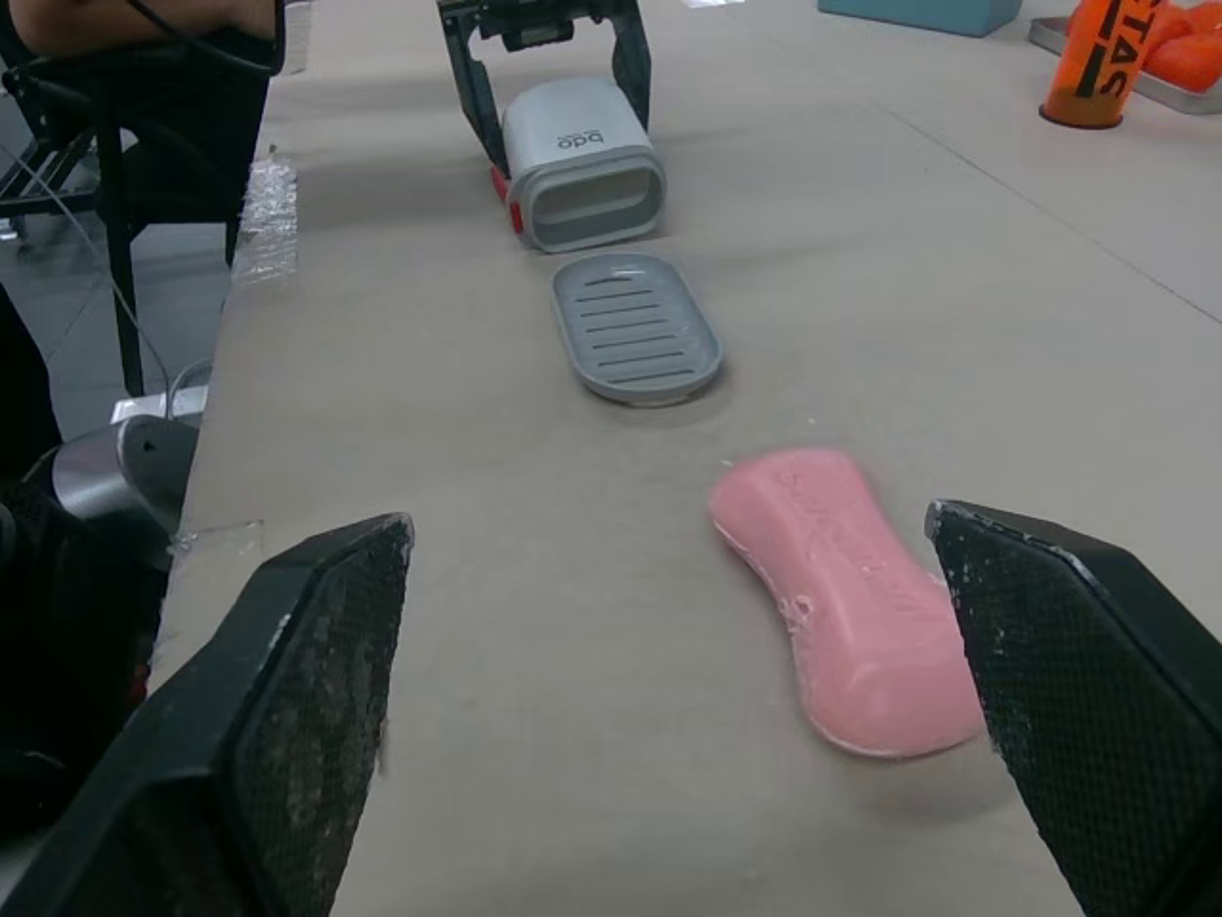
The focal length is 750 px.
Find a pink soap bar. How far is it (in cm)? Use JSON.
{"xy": [888, 692], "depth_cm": 16.2}
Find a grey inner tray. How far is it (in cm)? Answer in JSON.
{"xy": [642, 344], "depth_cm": 28.4}
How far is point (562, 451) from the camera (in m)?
0.244
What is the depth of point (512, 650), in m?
0.189
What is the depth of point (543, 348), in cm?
28.7
